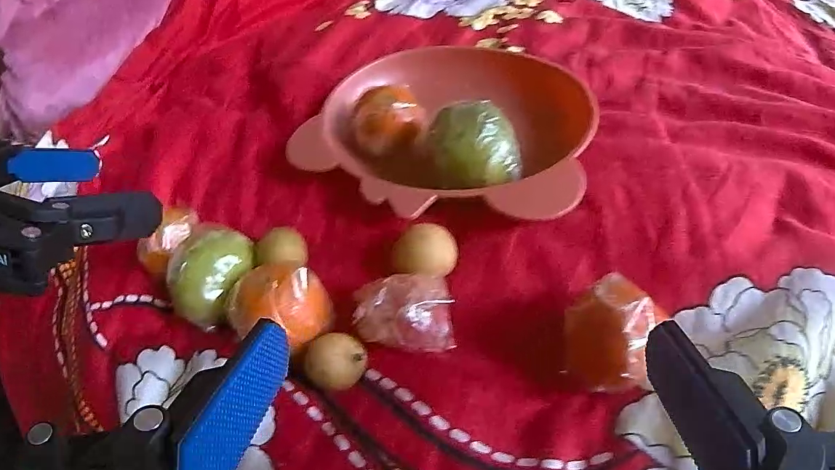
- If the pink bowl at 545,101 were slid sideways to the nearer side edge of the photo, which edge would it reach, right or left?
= right
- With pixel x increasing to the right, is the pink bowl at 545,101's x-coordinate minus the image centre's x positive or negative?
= positive
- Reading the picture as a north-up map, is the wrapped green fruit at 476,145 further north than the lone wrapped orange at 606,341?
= yes
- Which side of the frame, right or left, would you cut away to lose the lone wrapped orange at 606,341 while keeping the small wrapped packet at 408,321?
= right
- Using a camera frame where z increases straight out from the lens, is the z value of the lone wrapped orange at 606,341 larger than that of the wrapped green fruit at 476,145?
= no
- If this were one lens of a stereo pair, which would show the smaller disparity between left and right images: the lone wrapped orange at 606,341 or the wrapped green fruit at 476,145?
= the wrapped green fruit
